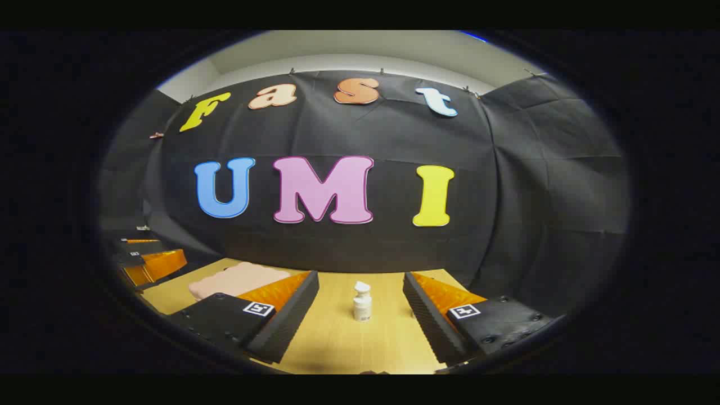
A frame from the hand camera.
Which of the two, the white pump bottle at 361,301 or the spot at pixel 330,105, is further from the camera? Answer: The spot at pixel 330,105
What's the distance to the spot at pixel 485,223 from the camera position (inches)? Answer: Roughly 28.2 in
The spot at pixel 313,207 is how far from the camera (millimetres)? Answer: Roughly 624 mm
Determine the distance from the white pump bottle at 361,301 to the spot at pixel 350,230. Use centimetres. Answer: Roughly 32.8 cm
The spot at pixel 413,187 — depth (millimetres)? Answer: Roughly 660 mm
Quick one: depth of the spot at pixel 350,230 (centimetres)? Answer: Roughly 65.3 cm
